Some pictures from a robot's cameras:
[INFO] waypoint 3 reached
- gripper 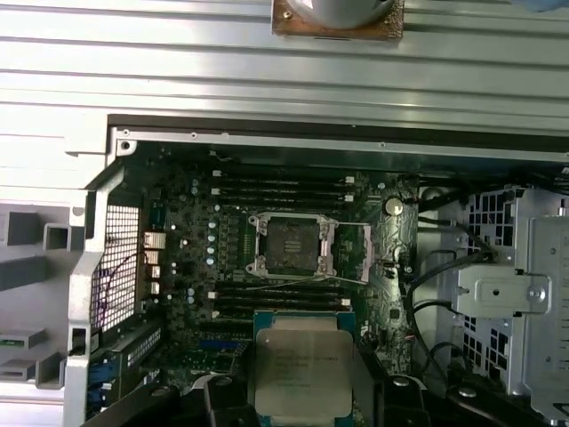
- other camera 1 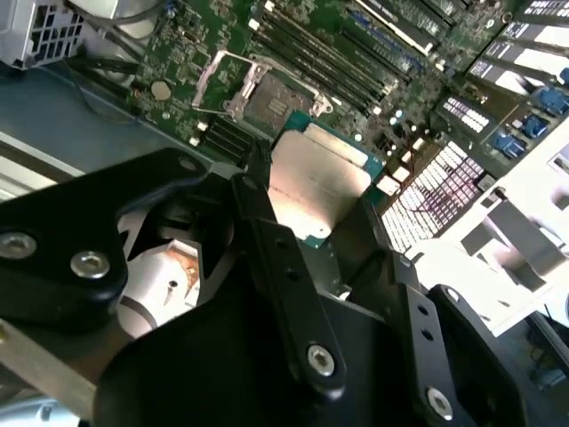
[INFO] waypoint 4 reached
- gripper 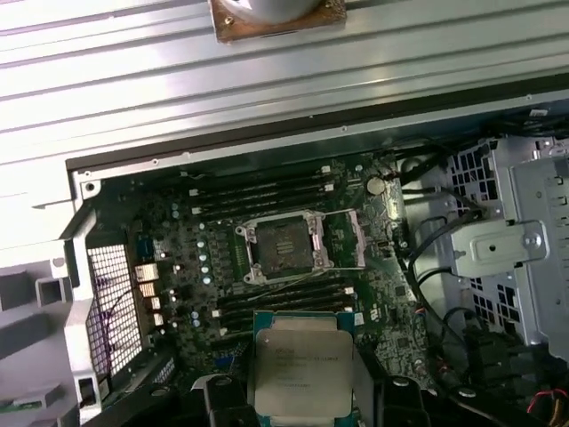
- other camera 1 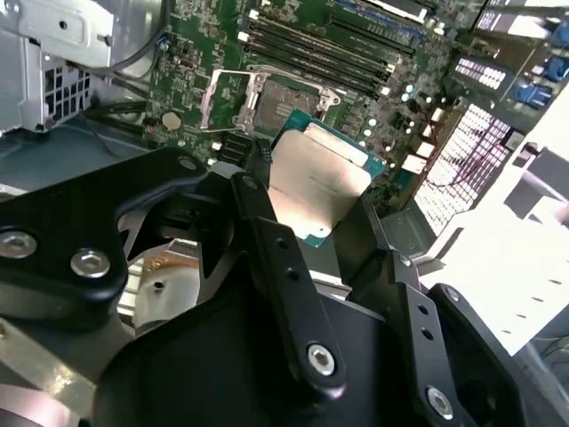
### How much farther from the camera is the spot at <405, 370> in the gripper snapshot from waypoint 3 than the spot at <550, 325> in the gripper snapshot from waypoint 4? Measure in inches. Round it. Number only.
3

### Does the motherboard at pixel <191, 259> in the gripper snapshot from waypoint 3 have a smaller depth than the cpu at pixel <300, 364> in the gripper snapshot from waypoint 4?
no

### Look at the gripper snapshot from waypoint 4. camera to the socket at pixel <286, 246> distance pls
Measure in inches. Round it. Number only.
16

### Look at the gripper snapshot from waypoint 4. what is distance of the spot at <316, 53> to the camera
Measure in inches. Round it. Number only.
17

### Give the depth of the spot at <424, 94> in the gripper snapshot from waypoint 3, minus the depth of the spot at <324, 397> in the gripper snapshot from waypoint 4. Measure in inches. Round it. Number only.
11

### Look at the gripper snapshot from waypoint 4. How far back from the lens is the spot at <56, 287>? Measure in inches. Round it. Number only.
15

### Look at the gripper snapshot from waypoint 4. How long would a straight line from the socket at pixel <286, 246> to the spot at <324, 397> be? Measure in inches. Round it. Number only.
10

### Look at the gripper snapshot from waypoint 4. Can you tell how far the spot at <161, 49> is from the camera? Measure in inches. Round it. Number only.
17

